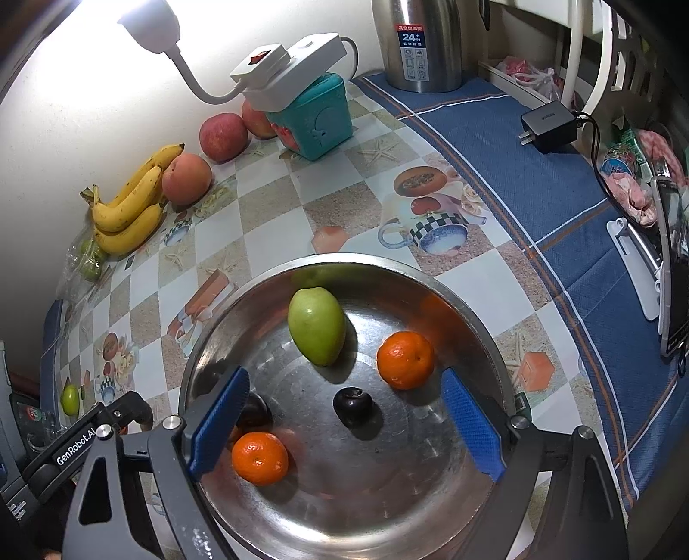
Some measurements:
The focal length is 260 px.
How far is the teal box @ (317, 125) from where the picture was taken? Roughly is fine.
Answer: 9 inches.
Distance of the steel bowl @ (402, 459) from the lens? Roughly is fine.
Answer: It's 6 inches away.
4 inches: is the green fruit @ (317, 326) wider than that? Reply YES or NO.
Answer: NO
